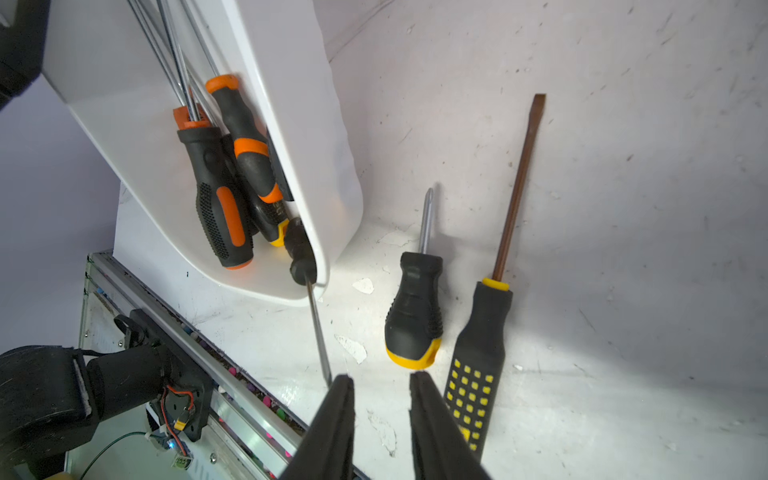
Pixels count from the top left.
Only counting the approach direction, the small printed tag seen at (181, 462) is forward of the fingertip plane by 91 millimeters.
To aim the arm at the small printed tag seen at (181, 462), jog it 212 millimeters left and 239 millimeters down.
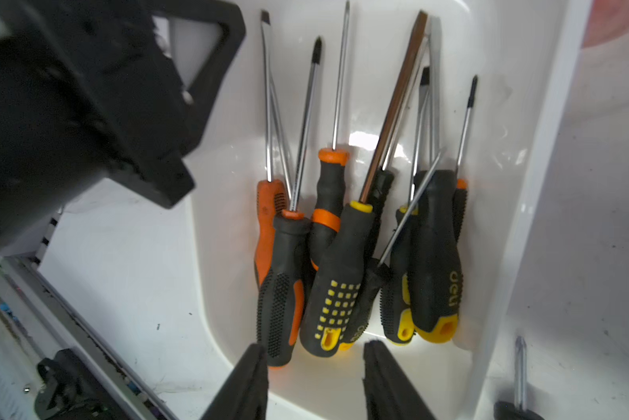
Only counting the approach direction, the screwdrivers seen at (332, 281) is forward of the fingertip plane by 61 millimeters.
